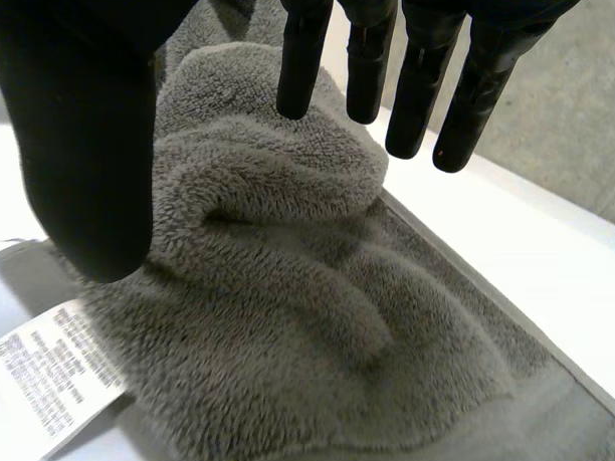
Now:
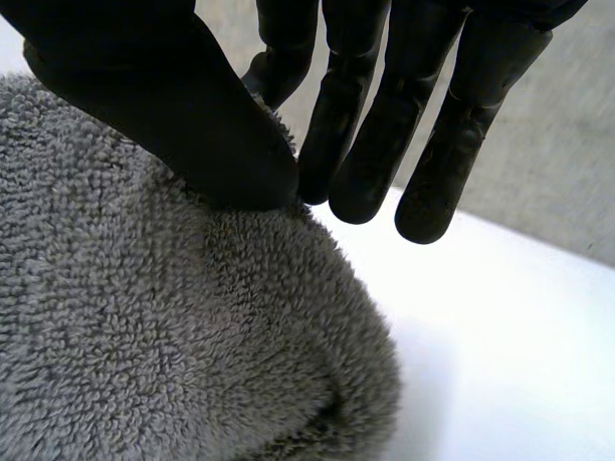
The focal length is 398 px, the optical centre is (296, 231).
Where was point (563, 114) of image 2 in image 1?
out of view
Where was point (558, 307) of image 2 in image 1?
out of view
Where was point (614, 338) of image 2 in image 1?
out of view
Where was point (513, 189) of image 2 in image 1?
out of view
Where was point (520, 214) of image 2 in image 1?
out of view
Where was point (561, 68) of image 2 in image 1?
out of view
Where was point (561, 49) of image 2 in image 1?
out of view
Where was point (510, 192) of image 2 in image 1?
out of view
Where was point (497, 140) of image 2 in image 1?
out of view
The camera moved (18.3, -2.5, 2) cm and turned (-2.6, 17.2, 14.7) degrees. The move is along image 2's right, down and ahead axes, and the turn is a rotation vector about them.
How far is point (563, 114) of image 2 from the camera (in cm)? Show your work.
In image 1: out of view, so can't triangulate
Estimated depth: about 49.8 cm
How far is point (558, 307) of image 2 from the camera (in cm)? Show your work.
In image 1: out of view, so can't triangulate
Estimated depth: about 40.9 cm
